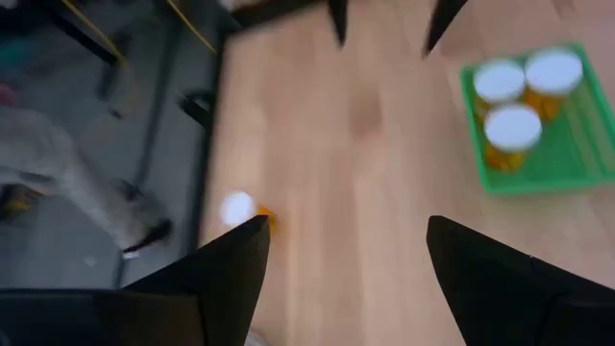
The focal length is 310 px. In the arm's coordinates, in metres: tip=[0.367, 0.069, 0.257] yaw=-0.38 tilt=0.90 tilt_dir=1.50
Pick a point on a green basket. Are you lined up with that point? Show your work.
Green basket: pixel (569, 162)
Where the gripper would land, going straight down: (411, 305)
Error right in the picture: about 0.181 m
Error up in the picture: about 0.131 m
Picture right, in the arm's axes = (cos(yaw), sin(yaw)) = (cos(-0.38), sin(-0.38)) = (0.929, -0.371)
Picture up, in the arm's axes = (-sin(yaw), cos(yaw)) = (0.371, 0.929)
Move = error right * picture right + error up * picture up = 0.181 * (0.929, -0.371) + 0.131 * (0.371, 0.929) = (0.217, 0.055) m
New position = tip + move = (0.367, 0.069) + (0.217, 0.055) = (0.584, 0.124) m
Distance to move = sqrt(0.217^2 + 0.055^2) = 0.224 m
Lined up (within 0.02 m)? 0.224 >= 0.02, so no
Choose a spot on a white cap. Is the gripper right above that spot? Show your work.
White cap: pixel (513, 128)
Where the gripper would land, going straight down: (411, 305)
Error right in the picture: about 0.124 m
Error up in the picture: about 0.146 m
Picture right, in the arm's axes = (cos(yaw), sin(yaw)) = (cos(-0.38), sin(-0.38)) = (0.929, -0.371)
Picture up, in the arm's axes = (-sin(yaw), cos(yaw)) = (0.371, 0.929)
Move = error right * picture right + error up * picture up = 0.124 * (0.929, -0.371) + 0.146 * (0.371, 0.929) = (0.169, 0.090) m
New position = tip + move = (0.367, 0.069) + (0.169, 0.090) = (0.536, 0.159) m
Distance to move = sqrt(0.169^2 + 0.090^2) = 0.191 m
Lined up (within 0.02 m)? 0.191 >= 0.02, so no
